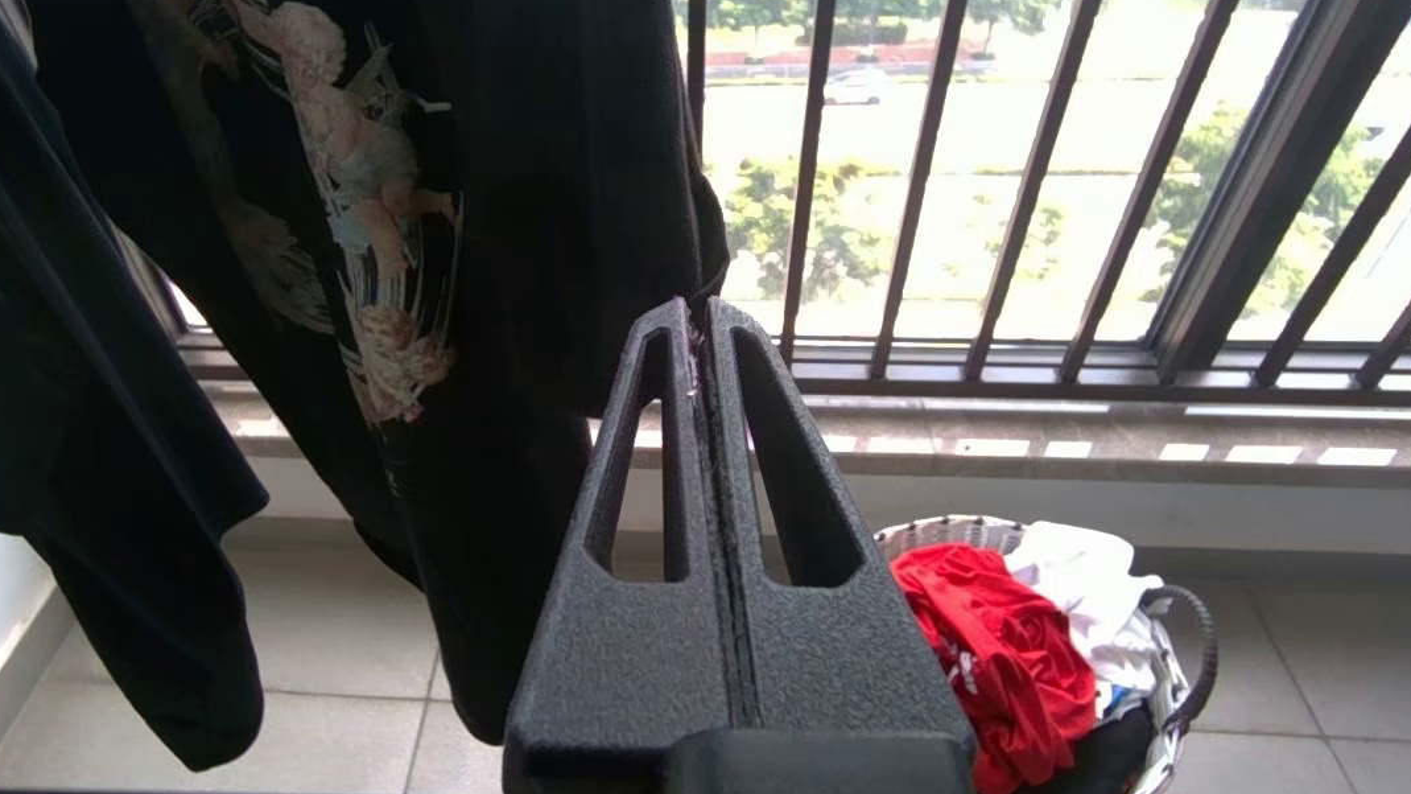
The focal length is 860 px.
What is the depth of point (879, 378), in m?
1.140
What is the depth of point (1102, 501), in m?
1.157
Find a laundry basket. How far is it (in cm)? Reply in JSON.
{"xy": [990, 533], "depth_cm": 95.8}
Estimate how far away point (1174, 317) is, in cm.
111.0
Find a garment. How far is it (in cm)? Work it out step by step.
Pixel: (995, 632)
Edge pixels: (961, 545), (1051, 776)
Apparent span = √((1051 − 961)² + (776 − 545)²) = 248 px
Actual span ≈ 23.9 cm
Depth = focal length × actual span / apparent span = 860 × 23.9 / 248 = 82.9 cm
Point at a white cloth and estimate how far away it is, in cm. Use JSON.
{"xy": [1072, 562], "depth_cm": 89.4}
